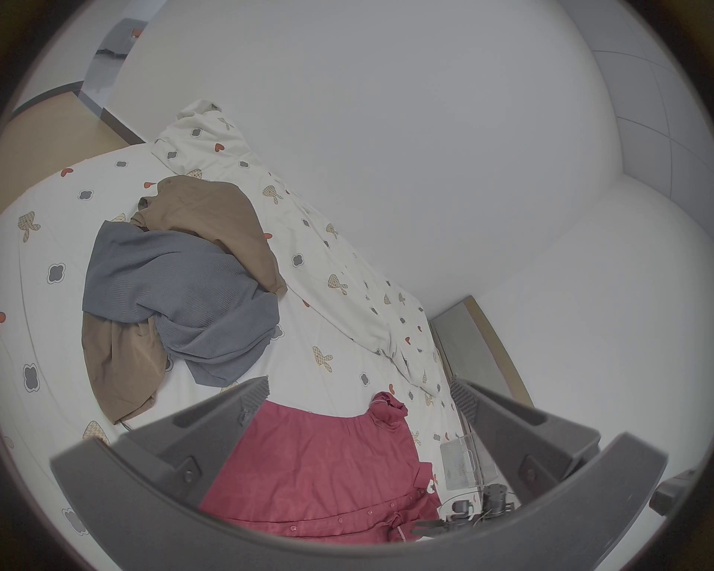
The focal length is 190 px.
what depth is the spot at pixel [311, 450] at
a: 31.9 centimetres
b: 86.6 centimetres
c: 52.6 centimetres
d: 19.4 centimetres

a

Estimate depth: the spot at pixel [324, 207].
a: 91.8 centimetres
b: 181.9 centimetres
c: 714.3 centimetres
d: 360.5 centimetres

a

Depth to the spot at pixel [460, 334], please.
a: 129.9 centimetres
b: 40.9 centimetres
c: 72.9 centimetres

a

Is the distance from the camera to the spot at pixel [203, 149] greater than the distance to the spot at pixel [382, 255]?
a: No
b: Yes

a

